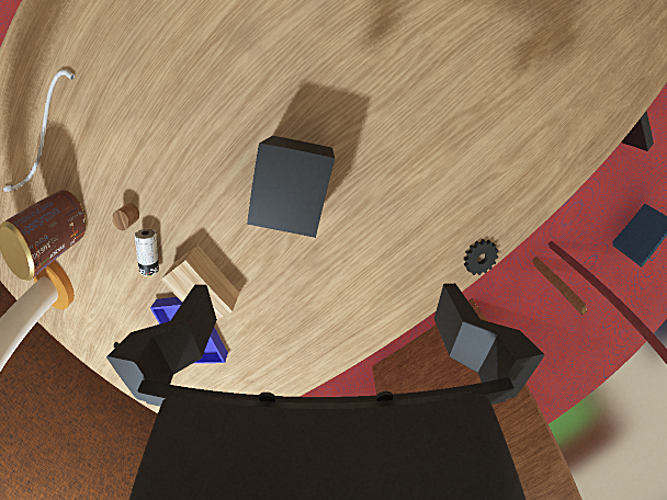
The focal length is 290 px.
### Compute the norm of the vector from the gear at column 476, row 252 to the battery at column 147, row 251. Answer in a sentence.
They're about 14.8 in apart.

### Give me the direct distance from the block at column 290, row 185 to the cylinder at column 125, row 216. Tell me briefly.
Looks like 7.7 in.

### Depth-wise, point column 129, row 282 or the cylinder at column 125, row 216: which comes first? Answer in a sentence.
It looks like the cylinder at column 125, row 216 is nearer.

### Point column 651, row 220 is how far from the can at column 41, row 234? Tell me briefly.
~108.6 in

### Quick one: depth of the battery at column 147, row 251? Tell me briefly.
11.0 in from the camera.

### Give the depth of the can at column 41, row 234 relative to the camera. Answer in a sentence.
The depth is 7.8 in.

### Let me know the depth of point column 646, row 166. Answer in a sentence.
I'd say 44.9 in.

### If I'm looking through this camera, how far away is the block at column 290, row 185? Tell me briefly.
Depth: 8.5 in.

